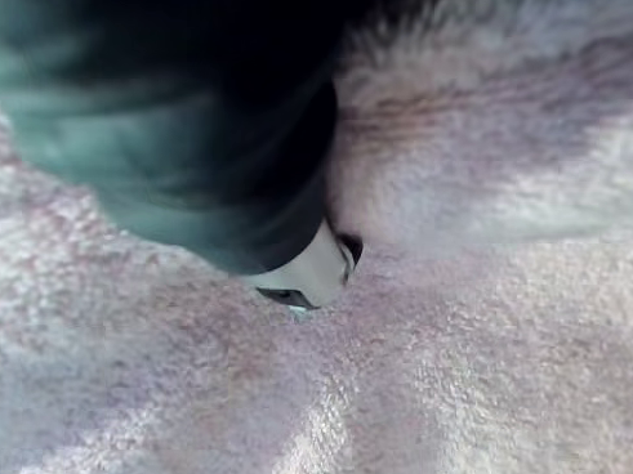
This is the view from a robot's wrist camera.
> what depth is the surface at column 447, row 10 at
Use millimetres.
Looks like 91mm.
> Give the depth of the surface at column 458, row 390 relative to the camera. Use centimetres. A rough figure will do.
I'd say 12cm.
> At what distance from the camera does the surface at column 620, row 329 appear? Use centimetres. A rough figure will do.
I'd say 13cm.
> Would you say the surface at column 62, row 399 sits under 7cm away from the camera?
nope
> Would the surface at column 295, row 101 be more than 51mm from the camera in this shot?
yep
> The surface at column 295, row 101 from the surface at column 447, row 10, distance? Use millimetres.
They're about 48mm apart.
